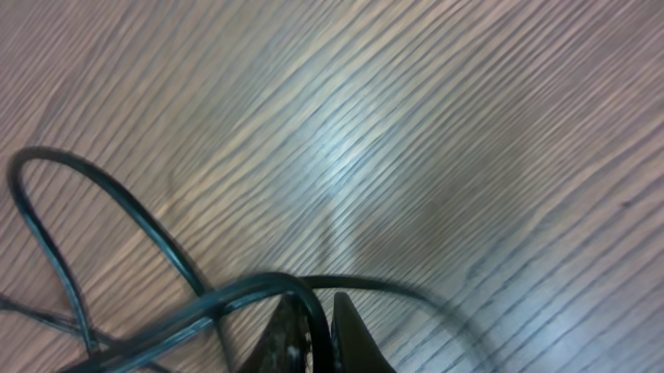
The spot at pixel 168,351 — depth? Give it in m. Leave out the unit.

0.240

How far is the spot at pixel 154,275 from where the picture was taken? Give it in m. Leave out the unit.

0.239

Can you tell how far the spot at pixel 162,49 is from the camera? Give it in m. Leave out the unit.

0.230

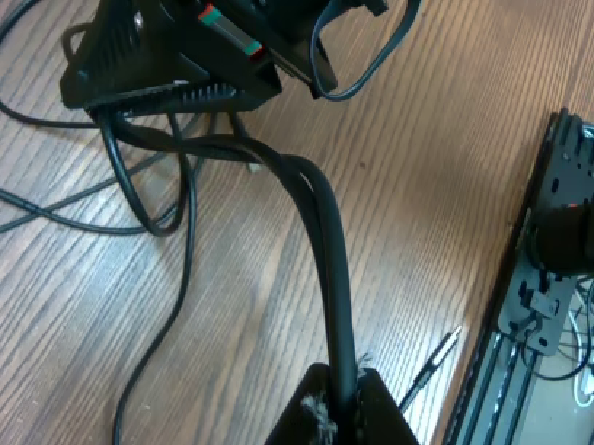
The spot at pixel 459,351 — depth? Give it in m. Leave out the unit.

0.414

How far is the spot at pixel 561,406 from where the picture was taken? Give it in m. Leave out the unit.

1.347

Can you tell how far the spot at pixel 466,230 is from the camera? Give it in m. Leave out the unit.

0.436

